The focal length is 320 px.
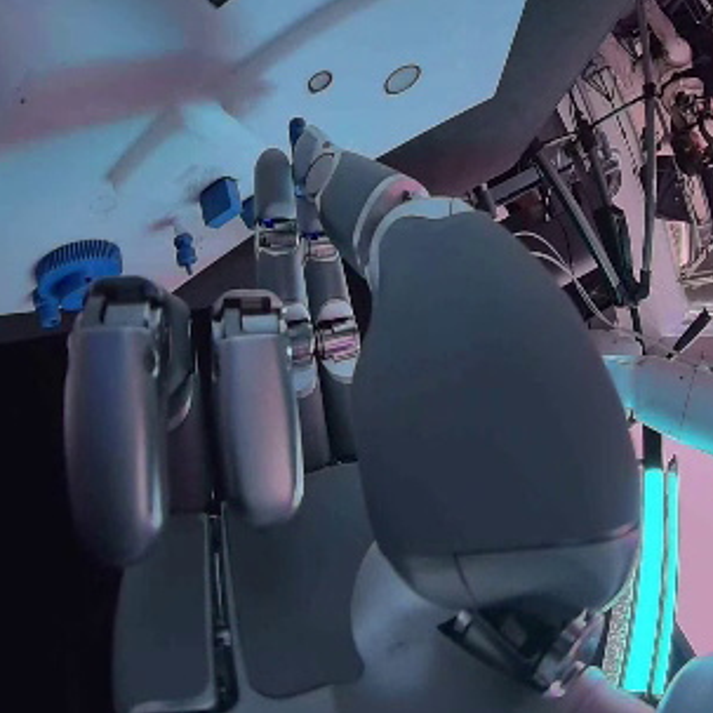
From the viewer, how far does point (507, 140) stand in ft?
1.186

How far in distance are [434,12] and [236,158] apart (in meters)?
0.119

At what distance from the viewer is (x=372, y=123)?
0.183 m

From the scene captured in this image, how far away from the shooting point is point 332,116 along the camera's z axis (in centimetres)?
15.6

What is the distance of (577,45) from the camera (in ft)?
0.569

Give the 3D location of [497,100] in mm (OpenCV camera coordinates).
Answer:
(129, -183, 230)

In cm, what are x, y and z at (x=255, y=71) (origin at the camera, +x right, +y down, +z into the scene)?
(-4.4, -9.0, 10.4)

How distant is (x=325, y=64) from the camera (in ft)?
0.374

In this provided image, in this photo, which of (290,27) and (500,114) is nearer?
(290,27)

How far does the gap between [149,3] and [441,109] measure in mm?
205

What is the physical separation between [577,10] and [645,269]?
1.980ft

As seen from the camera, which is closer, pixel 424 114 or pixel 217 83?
pixel 217 83

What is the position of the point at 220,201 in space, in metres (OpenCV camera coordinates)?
(-0.079, -0.068, 0.164)

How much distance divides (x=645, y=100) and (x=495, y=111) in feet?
1.614

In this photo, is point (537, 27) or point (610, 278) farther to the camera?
point (610, 278)

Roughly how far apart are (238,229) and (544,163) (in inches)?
22.05

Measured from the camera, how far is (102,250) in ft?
0.544

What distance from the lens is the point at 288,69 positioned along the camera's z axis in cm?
10.8

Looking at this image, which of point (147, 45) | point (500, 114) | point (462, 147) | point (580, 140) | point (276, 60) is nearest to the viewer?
point (147, 45)

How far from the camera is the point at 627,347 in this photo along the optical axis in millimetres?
392

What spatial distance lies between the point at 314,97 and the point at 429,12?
0.065 meters

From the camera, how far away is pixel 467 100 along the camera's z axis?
0.205 meters

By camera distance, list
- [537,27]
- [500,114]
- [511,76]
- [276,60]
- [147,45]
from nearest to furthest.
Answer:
[147,45] < [276,60] < [537,27] < [511,76] < [500,114]
